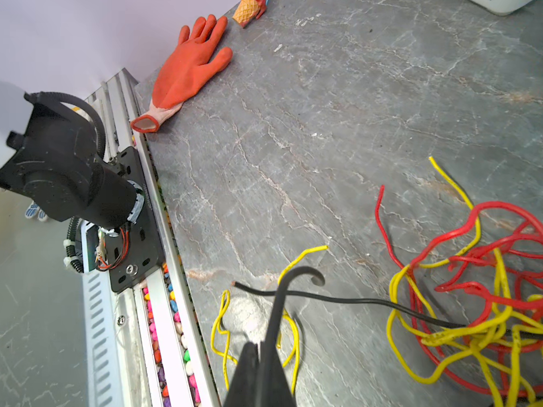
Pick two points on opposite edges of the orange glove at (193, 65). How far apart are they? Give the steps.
True size ≈ 18.8 cm
Edges: (165, 120), (219, 19)
Size in the image = √((219 - 165)² + (120 - 19)²) = 115 px
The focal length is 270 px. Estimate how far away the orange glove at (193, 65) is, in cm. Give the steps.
Depth = focal length × true size / size in the image = 270 × 18.8 / 115 = 44.1 cm
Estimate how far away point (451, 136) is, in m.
0.238
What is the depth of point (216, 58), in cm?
39.8
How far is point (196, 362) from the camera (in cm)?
24.9
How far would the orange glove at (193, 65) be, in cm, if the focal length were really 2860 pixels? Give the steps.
Depth = focal length × true size / size in the image = 2860 × 18.8 / 115 = 467.5 cm
